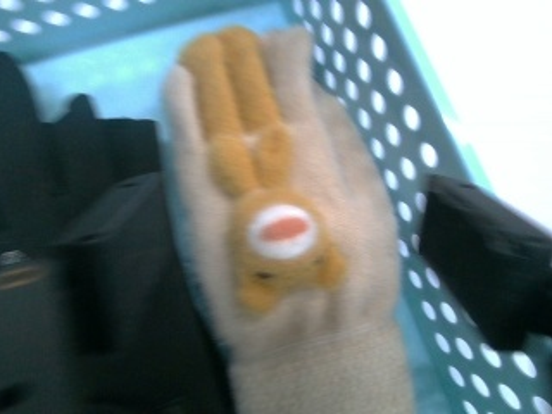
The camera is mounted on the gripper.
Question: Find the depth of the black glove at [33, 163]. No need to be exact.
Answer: 16 centimetres or so.

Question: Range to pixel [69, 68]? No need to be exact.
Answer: Approximately 19 centimetres.

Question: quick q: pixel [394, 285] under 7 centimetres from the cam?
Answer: No

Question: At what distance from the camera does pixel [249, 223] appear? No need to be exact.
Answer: Roughly 13 centimetres from the viewpoint.

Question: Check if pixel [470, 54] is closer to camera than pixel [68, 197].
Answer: No

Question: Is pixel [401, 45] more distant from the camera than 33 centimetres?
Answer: No

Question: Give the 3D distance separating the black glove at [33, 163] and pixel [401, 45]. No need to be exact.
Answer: Close to 15 centimetres.

